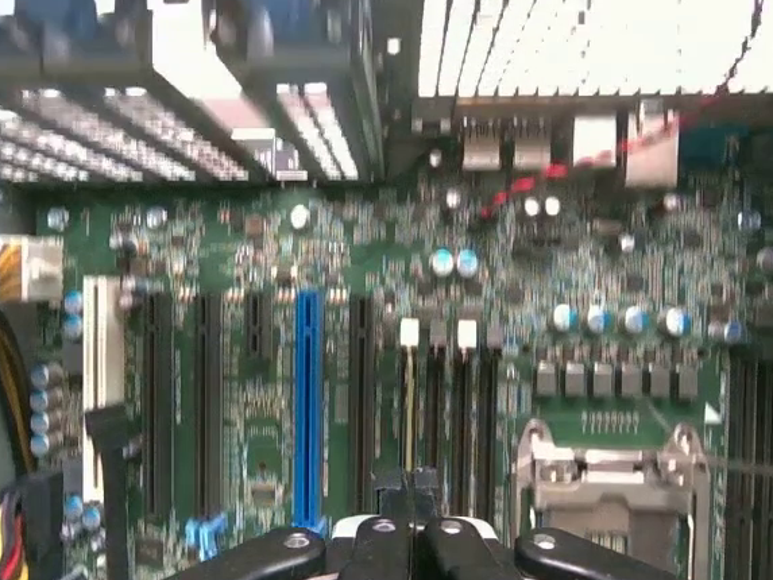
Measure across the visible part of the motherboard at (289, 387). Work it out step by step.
Real span ≈ 27.2 cm
Opposite edges: (32, 396), (731, 374)
Span in pixels = √((731 − 32)² + (396 − 374)²) = 699 px
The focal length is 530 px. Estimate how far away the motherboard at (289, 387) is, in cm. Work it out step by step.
Depth = focal length × real span ÷ span in pixels = 530 × 27.2 ÷ 699 = 20.6 cm
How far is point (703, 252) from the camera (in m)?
0.200
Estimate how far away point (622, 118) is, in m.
0.175
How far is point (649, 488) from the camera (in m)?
0.198
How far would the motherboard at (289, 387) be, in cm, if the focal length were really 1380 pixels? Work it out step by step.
Depth = focal length × real span ÷ span in pixels = 1380 × 27.2 ÷ 699 = 53.7 cm
